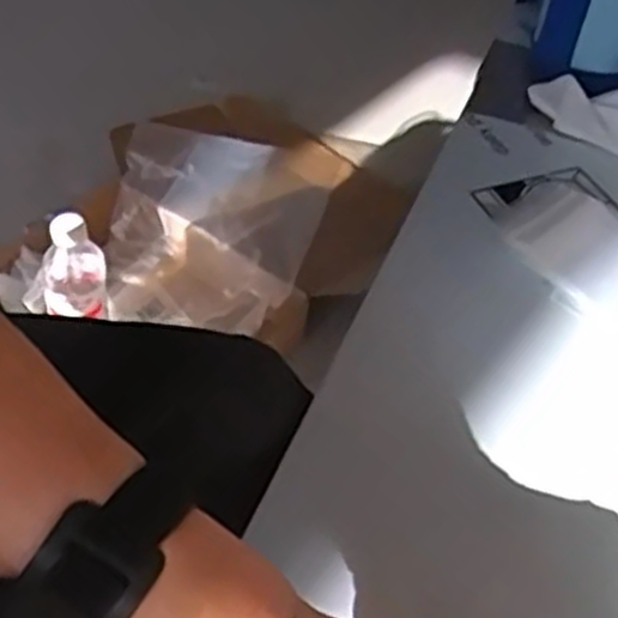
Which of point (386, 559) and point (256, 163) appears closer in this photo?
point (386, 559)

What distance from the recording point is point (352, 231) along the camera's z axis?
1.122 meters

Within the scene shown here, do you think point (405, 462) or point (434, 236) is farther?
point (434, 236)

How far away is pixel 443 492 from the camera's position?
0.432 m

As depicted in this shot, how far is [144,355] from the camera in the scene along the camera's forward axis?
44.8 centimetres

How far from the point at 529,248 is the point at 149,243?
2.219ft

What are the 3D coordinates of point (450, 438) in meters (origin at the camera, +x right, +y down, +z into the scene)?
(0.072, 0.065, 0.443)

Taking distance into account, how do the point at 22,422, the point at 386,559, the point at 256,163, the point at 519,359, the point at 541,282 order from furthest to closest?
the point at 256,163 > the point at 541,282 > the point at 519,359 > the point at 386,559 > the point at 22,422

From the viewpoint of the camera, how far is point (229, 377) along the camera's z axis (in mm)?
451

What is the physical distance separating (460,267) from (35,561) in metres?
0.302

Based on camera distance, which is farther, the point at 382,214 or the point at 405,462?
the point at 382,214

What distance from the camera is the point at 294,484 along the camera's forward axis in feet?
1.453

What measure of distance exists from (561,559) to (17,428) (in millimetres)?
251

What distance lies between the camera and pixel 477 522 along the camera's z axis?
1.384 ft

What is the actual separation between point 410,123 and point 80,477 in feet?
4.013

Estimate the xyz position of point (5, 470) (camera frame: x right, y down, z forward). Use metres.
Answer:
(-0.094, 0.050, 0.282)

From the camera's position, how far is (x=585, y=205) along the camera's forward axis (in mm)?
555

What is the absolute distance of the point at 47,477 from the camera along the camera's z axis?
11.21 inches

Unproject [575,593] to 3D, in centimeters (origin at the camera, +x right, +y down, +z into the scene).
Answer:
(11.9, 12.6, 39.1)

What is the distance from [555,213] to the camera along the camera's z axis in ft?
1.816

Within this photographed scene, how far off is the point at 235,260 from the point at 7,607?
2.587ft

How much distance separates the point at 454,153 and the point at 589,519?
0.932 ft

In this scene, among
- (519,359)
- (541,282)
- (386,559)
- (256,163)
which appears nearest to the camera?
(386,559)
